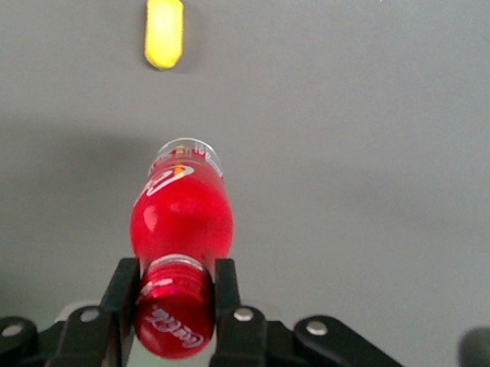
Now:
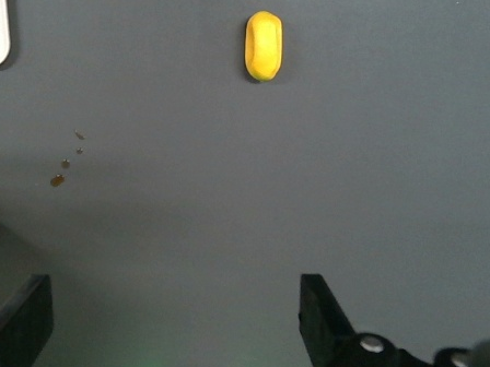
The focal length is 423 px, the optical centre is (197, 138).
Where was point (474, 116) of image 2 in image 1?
[392, 124]
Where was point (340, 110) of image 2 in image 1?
[249, 107]
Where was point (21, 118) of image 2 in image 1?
out of view
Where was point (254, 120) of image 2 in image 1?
[154, 111]
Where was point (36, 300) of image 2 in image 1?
on the gripper
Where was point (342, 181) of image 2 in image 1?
[248, 183]
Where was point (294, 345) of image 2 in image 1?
[192, 349]
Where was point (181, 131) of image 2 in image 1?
[75, 116]
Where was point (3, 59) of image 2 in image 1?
out of view
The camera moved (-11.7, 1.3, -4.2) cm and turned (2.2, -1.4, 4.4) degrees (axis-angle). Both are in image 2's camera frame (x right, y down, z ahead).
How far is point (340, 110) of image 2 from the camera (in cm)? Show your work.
Match in image 1: (249, 107)
Lens distortion: small
With the camera's turn undone = (249, 107) rotated by (-2.2, 1.4, -4.4) degrees = (257, 119)
Shift in x = 257 - 340 = -83 px
Pixels from centre = 257 - 197 = 60 px
Depth = (focal length * move right - pixels from centre * move ahead) / shift = (423 * (-11.7) - 60 * (-4.2)) / (-83) = (-4949.1 - (-252)) / (-83) = -4697.1 / (-83) = 56.6 cm
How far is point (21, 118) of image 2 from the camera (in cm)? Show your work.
Match in image 1: out of view, so can't triangulate
Depth ~ 56.1 cm
